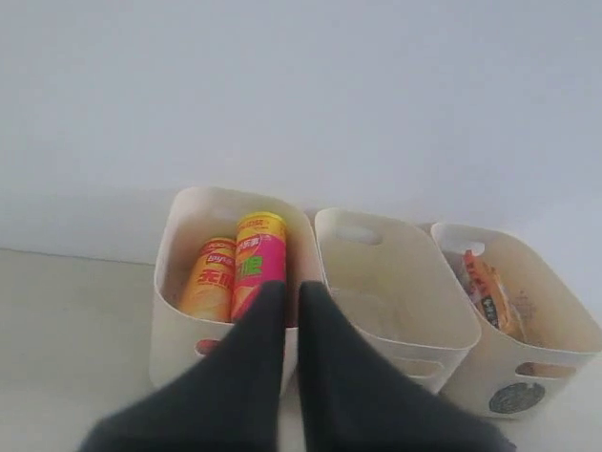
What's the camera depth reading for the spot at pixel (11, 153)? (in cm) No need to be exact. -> 58
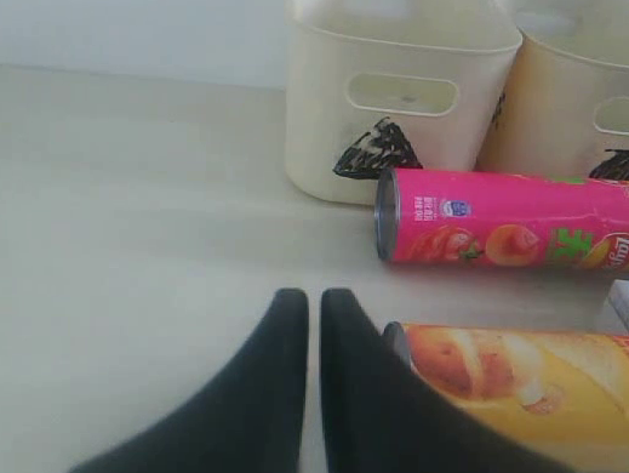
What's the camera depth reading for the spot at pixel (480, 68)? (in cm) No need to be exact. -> 40
